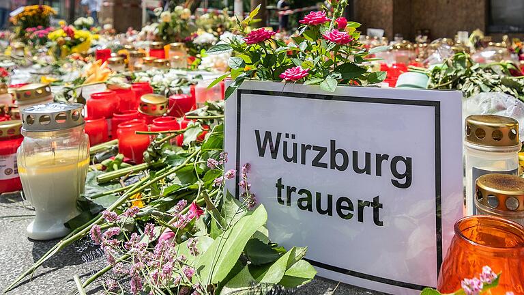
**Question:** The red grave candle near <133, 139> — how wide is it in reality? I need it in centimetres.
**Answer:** About 5.6 centimeters

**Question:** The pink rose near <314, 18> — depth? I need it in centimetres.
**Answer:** About 65.7 centimeters

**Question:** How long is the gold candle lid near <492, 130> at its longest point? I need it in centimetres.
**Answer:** About 5.4 centimeters

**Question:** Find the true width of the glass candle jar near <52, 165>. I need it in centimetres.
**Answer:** About 9.3 centimeters

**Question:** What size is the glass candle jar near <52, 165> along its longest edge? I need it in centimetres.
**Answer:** About 18.5 centimeters

